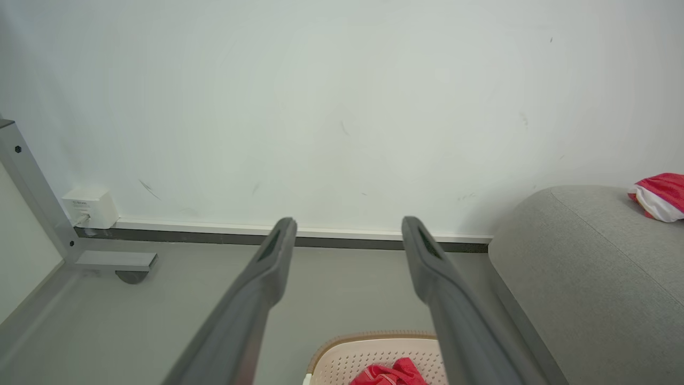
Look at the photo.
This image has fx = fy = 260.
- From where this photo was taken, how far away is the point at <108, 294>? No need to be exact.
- 23 in
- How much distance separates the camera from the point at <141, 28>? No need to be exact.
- 18 in
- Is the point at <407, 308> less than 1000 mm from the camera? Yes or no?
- yes
